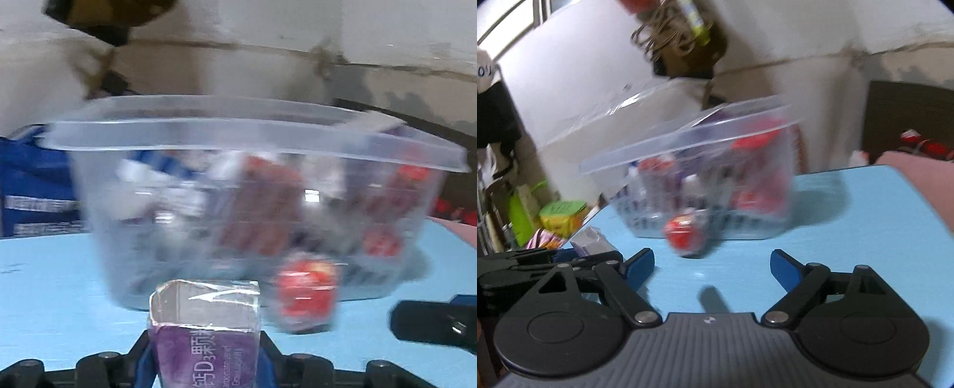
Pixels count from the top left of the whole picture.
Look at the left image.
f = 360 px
> How far into the scene is point (29, 214), counting from the camera?
A. 236.5 centimetres
B. 127.2 centimetres
C. 68.4 centimetres
D. 36.8 centimetres
C
> does the blue table at pixel (19, 301) exceed 50 centimetres in distance from the camera
A. Yes
B. No
B
> Give me the range from the camera to point (320, 30).
A. 239.0 centimetres
B. 31.7 centimetres
C. 62.2 centimetres
D. 121.9 centimetres
D
